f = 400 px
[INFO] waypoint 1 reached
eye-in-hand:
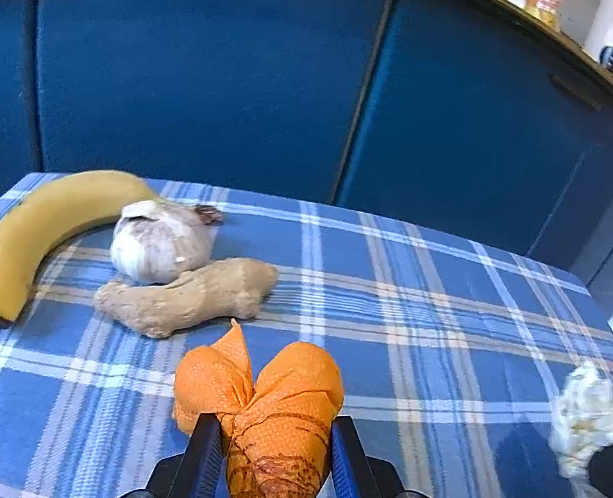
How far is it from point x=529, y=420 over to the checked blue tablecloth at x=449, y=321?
~7.9 cm
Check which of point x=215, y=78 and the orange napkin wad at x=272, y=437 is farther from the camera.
point x=215, y=78
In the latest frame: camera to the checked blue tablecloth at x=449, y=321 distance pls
~23.2 cm
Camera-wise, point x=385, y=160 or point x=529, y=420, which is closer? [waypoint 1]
point x=529, y=420
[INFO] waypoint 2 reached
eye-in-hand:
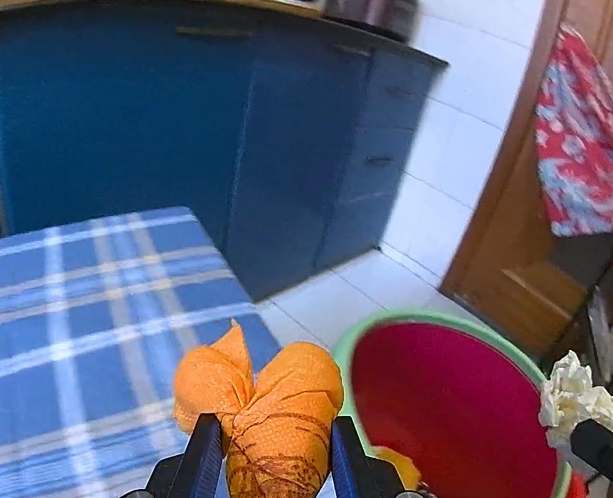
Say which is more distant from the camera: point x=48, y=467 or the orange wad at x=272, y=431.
point x=48, y=467
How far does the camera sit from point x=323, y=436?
~10.0 cm
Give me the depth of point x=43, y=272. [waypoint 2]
~28.4 cm
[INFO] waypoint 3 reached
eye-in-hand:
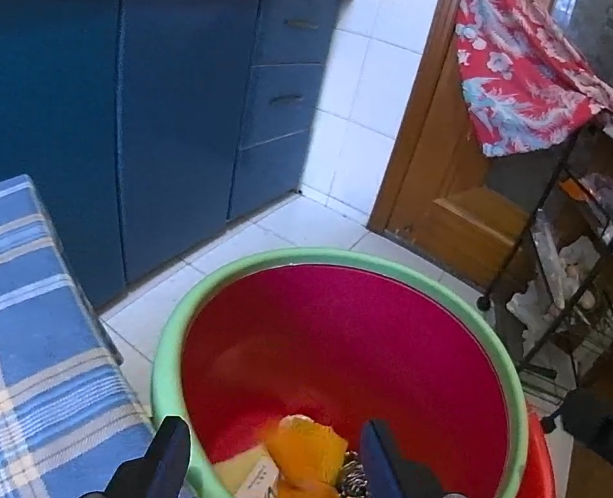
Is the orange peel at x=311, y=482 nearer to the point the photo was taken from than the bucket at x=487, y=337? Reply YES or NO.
NO
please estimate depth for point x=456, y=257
~126.4 cm
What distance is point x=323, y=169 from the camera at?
~140.3 cm
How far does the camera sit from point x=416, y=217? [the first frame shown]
~60.0 cm
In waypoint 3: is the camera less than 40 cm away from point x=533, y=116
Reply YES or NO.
NO
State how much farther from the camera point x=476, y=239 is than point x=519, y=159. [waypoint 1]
~9.0 cm
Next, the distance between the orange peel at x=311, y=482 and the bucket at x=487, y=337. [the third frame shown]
~22.5 cm
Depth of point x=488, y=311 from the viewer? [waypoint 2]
~131.0 cm
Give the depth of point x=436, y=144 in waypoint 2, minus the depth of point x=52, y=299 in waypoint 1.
111.5 cm
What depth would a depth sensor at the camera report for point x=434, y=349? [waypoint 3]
~31.4 cm
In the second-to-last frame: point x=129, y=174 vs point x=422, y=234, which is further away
point x=422, y=234
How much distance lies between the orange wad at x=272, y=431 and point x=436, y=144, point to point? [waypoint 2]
~134.9 cm
